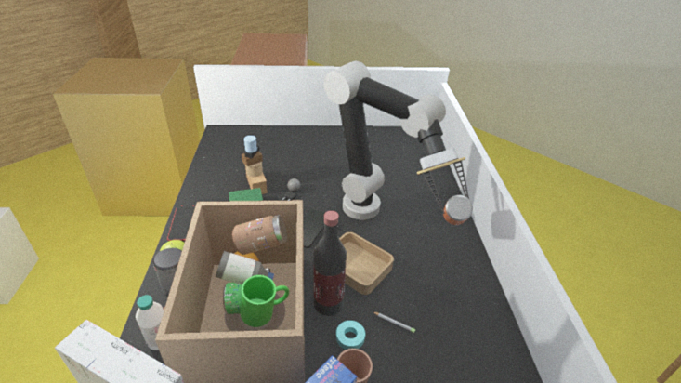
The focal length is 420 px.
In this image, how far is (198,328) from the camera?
0.99 meters

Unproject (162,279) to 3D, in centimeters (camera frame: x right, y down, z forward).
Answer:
(-44.1, 21.7, 104.3)

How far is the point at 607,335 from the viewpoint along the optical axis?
2.13 meters

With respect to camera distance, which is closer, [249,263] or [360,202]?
[249,263]

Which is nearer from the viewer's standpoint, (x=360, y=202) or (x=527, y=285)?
(x=527, y=285)

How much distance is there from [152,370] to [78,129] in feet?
6.83

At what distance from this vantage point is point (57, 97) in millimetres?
2132

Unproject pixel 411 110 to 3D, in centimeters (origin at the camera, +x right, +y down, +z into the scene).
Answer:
(19.2, -22.1, 115.4)

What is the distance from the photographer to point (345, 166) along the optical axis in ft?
5.13

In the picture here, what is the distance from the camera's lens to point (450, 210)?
108.2 cm

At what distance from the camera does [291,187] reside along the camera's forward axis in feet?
4.64

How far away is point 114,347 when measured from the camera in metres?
0.64

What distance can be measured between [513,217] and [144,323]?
90.6 cm

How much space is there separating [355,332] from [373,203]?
1.489ft

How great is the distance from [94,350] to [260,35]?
1.98 m

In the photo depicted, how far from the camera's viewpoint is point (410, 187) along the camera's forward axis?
148.3cm

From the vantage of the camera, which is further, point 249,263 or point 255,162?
point 255,162
